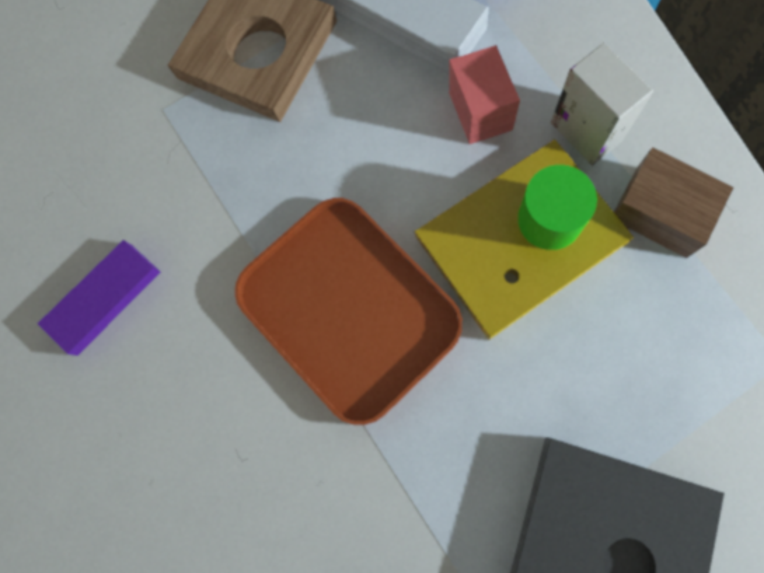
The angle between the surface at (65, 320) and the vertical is 90°.
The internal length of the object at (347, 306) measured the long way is 111 mm.
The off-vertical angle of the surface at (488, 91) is 90°.
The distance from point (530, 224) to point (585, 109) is 71 mm.
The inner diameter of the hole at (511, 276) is 9 mm.
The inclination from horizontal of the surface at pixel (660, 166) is 0°.
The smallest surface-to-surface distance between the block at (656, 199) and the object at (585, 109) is 18 mm.
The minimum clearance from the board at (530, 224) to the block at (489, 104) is 22 mm.
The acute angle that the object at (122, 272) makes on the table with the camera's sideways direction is 48°.
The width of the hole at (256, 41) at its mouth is 37 mm.
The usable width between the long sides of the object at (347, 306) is 86 mm.
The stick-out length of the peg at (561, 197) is 36 mm.
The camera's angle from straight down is 13°.
